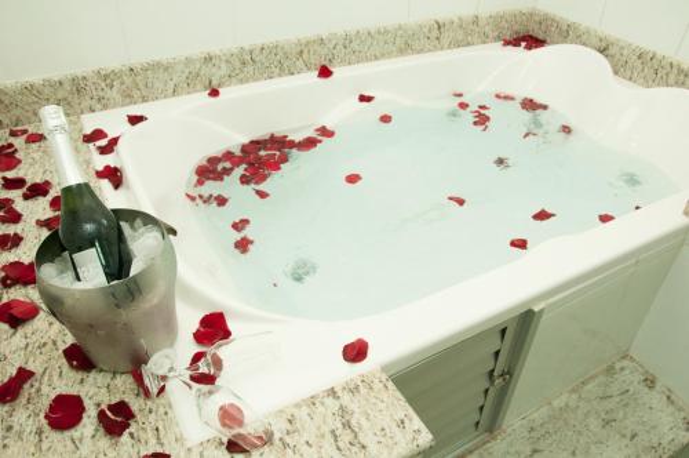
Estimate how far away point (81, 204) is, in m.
0.621
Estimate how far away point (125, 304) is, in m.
0.607
